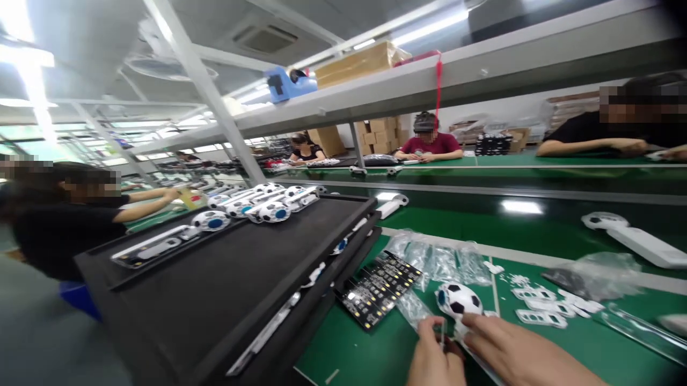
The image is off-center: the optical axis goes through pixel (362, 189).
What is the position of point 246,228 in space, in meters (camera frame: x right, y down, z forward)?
(-0.269, 0.120, 0.393)

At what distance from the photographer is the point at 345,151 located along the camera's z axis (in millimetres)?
6023

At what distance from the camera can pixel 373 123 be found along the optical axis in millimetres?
4666

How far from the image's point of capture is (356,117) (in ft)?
3.977

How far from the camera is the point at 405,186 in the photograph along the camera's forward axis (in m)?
1.179

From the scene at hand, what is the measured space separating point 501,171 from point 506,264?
4.308ft

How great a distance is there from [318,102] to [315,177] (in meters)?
2.057

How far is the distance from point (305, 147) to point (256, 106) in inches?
63.63

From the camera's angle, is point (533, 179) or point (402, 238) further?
point (533, 179)

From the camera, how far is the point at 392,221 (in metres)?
0.650

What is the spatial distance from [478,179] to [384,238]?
1.464 m

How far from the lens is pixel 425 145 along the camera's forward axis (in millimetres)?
1508

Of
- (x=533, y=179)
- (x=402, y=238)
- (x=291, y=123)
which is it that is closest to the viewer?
(x=402, y=238)

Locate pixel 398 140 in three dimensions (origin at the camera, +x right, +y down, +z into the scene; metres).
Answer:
(1.162, -2.186, 5.553)

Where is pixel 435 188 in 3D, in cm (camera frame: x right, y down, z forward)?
(49.8, -1.9, 115.7)

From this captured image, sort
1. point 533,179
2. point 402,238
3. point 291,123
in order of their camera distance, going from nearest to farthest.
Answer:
point 402,238 < point 533,179 < point 291,123

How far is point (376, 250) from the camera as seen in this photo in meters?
0.449

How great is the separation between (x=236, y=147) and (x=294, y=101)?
359 mm

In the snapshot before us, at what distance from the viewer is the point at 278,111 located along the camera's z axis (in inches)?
18.92

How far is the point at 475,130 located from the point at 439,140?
594.2 centimetres

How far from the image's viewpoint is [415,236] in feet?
1.544
